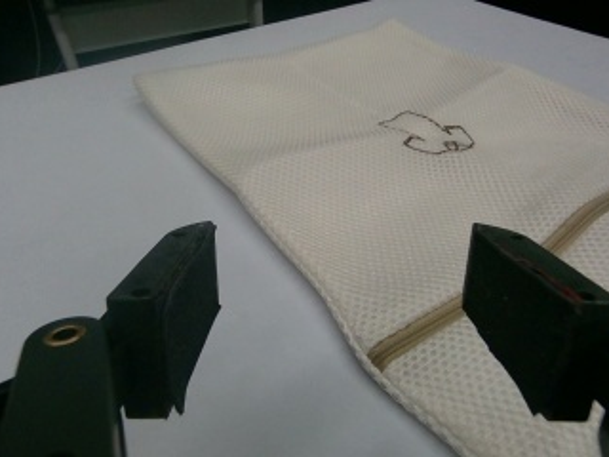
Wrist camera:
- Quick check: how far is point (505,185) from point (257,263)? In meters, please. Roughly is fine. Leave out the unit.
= 0.16
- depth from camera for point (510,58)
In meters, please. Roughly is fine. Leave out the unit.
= 0.42
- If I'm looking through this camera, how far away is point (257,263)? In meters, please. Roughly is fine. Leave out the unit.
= 0.22
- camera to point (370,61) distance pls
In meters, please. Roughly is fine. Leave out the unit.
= 0.40
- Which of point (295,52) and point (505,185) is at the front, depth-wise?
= point (505,185)
